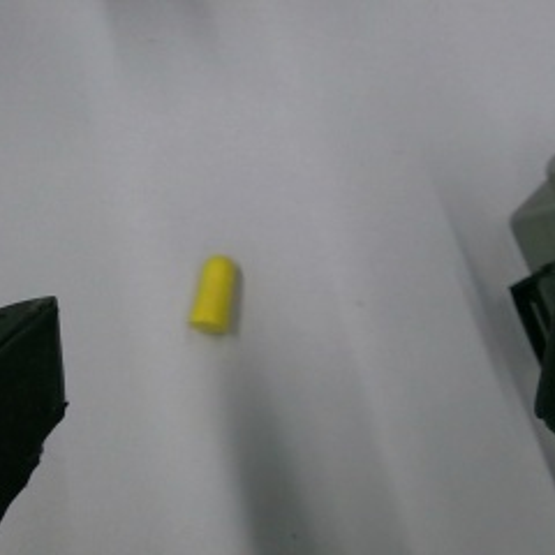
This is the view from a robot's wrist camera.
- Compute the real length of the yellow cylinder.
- 2.4 centimetres.
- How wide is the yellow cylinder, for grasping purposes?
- 1.3 centimetres.
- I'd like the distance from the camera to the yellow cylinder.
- 15.7 centimetres.
